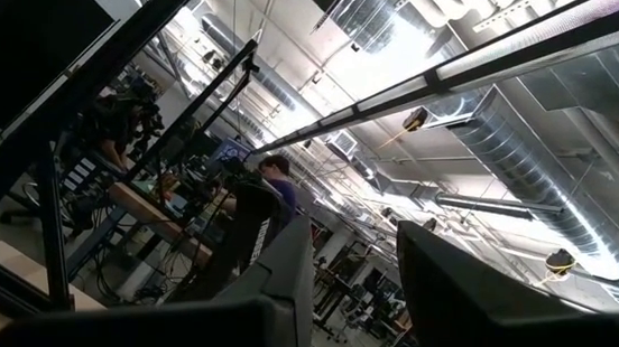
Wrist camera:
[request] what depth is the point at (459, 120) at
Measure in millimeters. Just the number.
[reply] 2933
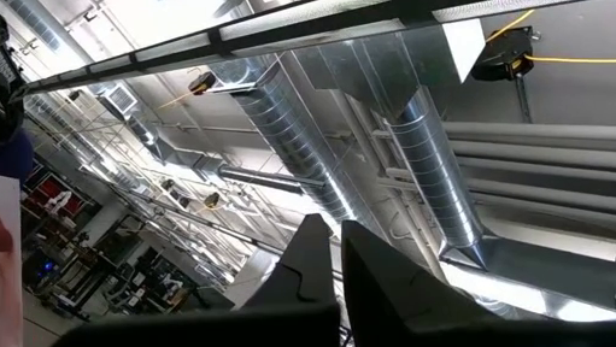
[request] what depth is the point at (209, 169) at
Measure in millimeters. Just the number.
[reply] 5376
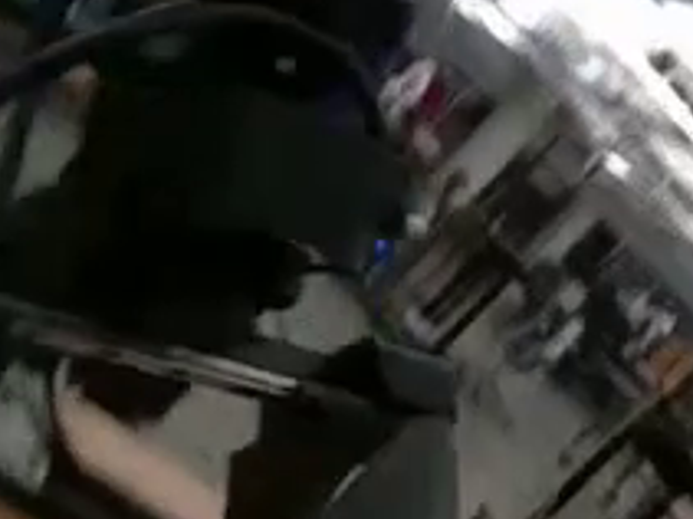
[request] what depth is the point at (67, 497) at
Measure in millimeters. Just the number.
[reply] 729
